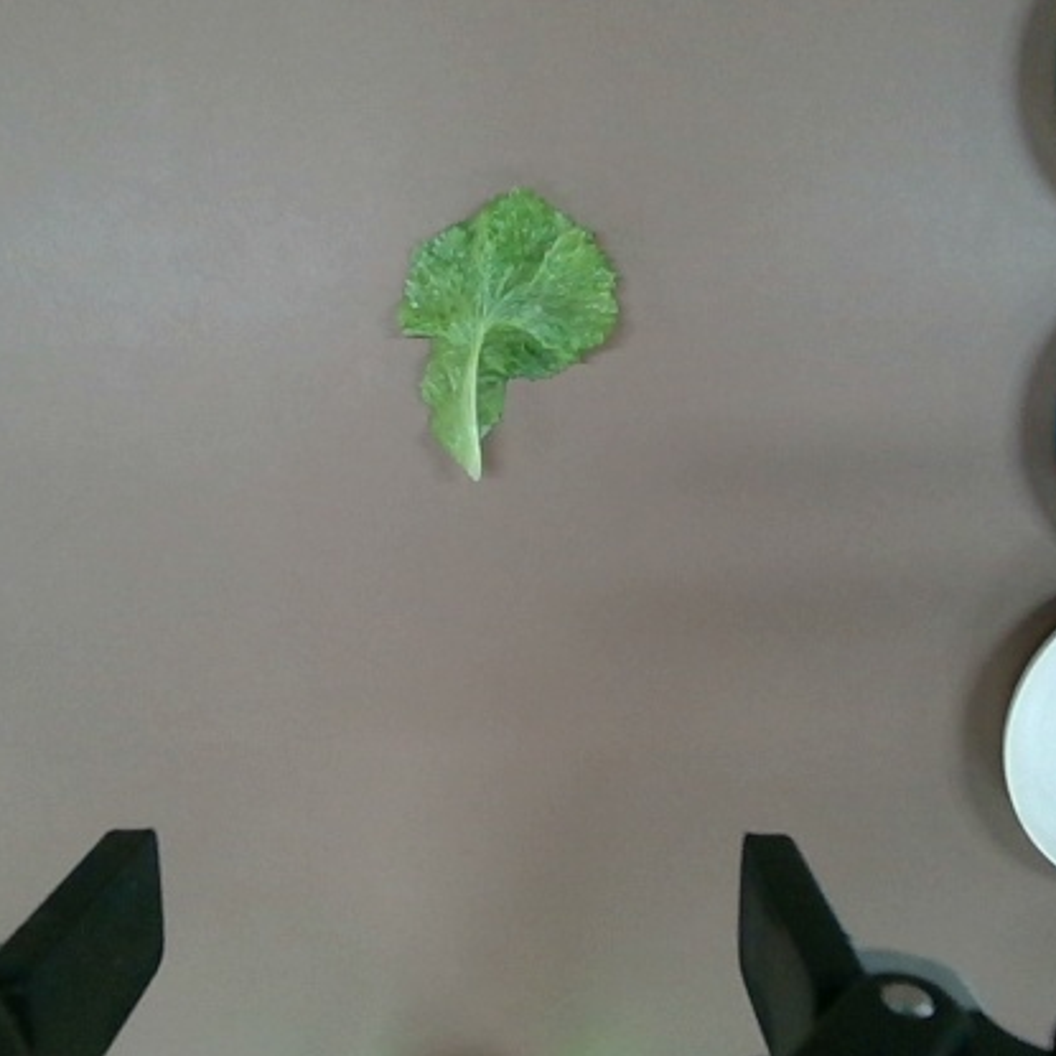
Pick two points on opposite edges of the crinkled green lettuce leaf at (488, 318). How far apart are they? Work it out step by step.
Actual size ≈ 14.1 cm
Edge pixels: (419, 394), (577, 224)
Apparent size = √((577 − 419)² + (394 − 224)²) = 232 px
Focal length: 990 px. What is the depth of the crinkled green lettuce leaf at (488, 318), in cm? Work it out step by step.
Distance from the camera = focal length × actual size / apparent size = 990 × 14.1 / 232 = 60.2 cm
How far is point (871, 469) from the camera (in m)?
0.630
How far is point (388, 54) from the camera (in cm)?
58.4
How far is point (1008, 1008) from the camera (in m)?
0.697
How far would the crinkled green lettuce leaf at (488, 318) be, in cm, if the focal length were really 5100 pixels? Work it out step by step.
Distance from the camera = focal length × actual size / apparent size = 5100 × 14.1 / 232 = 310.0 cm
